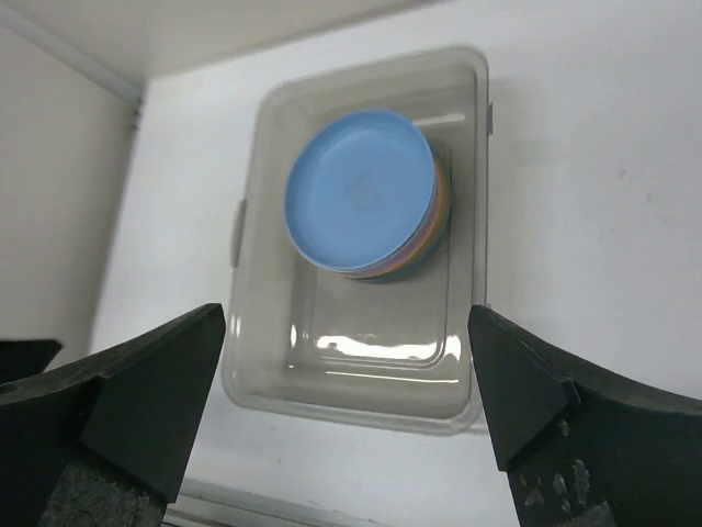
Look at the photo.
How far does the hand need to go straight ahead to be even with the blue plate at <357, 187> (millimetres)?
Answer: 332mm.
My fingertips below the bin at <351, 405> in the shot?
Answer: No.
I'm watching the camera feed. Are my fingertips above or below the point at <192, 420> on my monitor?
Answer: Above.
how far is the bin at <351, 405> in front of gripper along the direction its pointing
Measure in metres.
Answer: 0.122m.
